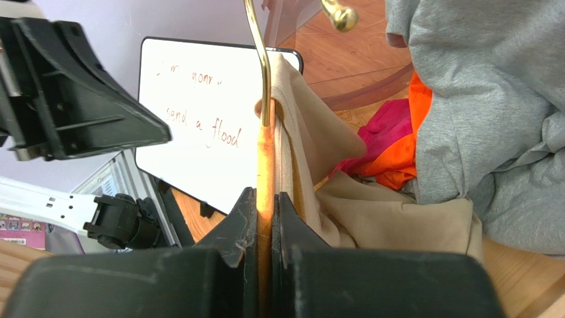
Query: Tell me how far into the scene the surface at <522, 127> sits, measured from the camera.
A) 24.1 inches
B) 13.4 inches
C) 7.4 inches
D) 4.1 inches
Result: B
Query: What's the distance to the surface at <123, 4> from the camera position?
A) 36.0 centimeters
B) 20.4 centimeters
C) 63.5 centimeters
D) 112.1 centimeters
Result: C
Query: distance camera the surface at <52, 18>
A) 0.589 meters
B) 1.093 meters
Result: A
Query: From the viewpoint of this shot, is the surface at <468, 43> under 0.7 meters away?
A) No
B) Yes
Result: B
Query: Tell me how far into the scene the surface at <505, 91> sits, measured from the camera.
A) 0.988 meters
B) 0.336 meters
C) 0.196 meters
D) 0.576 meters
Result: B
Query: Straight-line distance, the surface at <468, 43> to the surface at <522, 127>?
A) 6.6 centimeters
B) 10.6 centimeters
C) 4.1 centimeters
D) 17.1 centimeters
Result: B
